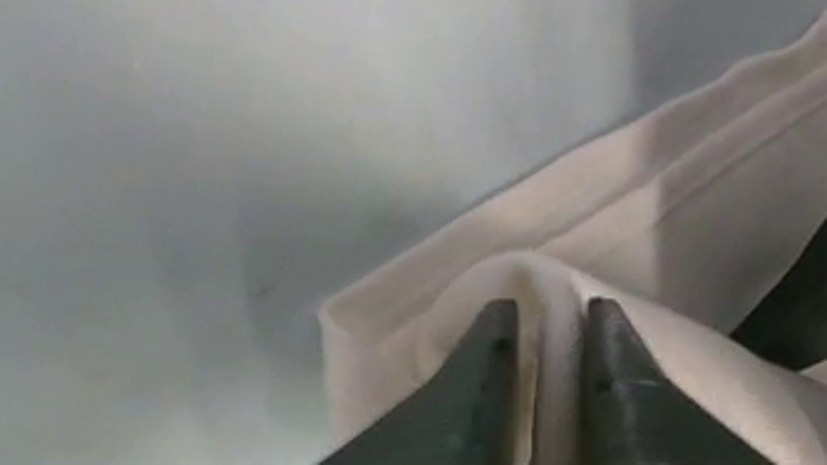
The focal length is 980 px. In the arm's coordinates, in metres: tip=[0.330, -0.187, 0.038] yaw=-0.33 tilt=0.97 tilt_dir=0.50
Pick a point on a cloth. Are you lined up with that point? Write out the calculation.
Cloth: pixel (676, 217)
Where the gripper would land if lowered straight down: (425, 270)
Gap right in the image ≈ 0.068 m
Gap up in the image ≈ -0.003 m
Image right, in the arm's axes = (cos(yaw), sin(yaw)) = (cos(-0.33), sin(-0.33)) = (0.946, -0.324)
Image up, in the arm's axes = (-sin(yaw), cos(yaw)) = (0.324, 0.946)
Move = gap right × image right + gap up × image up = 0.068 × (0.946, -0.324) + (-0.003) × (0.324, 0.946) = (0.063, -0.025) m
Target = tip + move = (0.330, -0.187) + (0.063, -0.025) = (0.393, -0.212) m
Distance to move = √(0.063² + (-0.025)²) = 0.068 m
Lined up (within 0.02 m)? 0.068 ≥ 0.02, so no
